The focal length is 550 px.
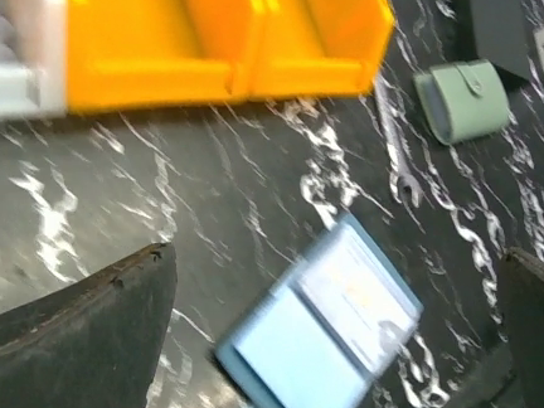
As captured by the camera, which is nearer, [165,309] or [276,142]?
[165,309]

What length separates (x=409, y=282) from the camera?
459 mm

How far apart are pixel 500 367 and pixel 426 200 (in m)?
0.172

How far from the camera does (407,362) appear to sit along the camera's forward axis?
0.433 m

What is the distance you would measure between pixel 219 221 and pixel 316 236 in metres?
0.080

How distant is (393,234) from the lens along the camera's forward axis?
0.463 meters

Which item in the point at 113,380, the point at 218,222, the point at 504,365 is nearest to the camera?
the point at 113,380

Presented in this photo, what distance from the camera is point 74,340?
0.099 m

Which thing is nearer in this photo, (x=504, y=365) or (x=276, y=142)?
(x=276, y=142)

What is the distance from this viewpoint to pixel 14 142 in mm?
335

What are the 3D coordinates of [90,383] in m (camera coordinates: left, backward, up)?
(0.033, -0.105, -0.033)

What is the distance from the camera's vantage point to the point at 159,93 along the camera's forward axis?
1.156ft

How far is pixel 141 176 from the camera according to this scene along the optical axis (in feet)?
1.205

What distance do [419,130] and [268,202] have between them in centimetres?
19.5

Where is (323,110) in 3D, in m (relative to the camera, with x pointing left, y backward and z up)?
(-0.045, -0.461, 0.080)

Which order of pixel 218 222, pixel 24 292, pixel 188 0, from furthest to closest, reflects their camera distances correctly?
pixel 188 0
pixel 218 222
pixel 24 292

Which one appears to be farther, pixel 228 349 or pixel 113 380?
pixel 228 349

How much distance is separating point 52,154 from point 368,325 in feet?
0.796

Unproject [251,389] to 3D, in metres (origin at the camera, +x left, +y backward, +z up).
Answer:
(0.012, -0.353, -0.118)

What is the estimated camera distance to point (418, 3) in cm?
57.4

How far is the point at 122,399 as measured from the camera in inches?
4.73

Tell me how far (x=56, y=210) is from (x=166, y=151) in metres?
0.081

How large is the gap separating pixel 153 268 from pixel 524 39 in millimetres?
629
